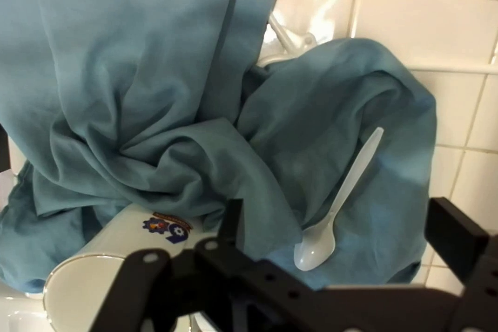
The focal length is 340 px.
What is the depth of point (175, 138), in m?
0.227
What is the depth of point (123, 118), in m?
0.233
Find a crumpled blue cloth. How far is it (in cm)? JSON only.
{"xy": [151, 80], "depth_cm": 21.8}
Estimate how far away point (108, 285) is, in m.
0.201
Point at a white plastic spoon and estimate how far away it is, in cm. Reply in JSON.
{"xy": [343, 194], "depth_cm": 26.9}
